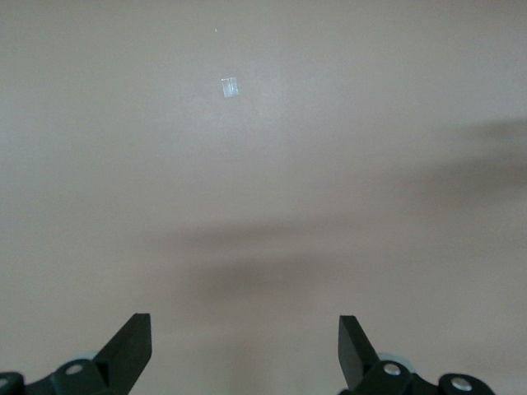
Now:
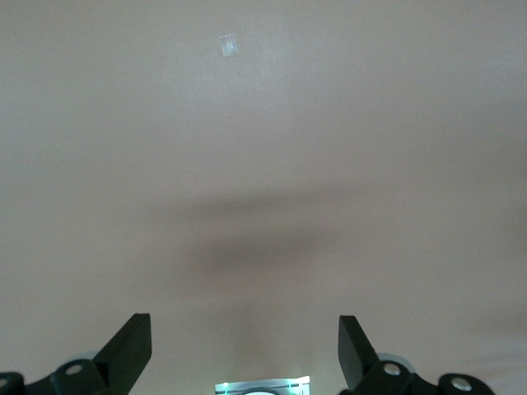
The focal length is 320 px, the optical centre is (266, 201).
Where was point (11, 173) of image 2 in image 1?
[19, 203]
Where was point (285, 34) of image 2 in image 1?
[282, 77]
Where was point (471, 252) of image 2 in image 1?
[466, 285]
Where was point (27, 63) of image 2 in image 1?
[43, 102]
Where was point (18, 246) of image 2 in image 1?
[20, 274]
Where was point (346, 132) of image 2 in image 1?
[340, 167]
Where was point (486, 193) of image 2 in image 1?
[477, 228]
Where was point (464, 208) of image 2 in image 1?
[457, 242]
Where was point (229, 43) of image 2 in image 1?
[230, 85]
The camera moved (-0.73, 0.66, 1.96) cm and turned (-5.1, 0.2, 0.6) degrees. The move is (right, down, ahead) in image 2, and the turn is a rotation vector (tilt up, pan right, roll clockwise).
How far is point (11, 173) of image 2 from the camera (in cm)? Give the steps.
Same point in image 1: (19, 203)
Lens distortion: small
With the camera's turn undone = (19, 203) rotated by (5.1, -0.2, -0.6) degrees = (16, 177)
Parallax in x = 16 - 11 = 5 px, too small to triangulate
Estimated depth ≈ 53.8 cm
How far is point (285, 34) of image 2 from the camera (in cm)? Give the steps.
Same point in image 1: (282, 77)
Lens distortion: small
With the camera's turn undone = (282, 77) rotated by (5.1, -0.2, -0.6) degrees = (280, 43)
Parallax in y = 43 - 34 = 9 px, too small to triangulate
Estimated depth ≈ 50.0 cm
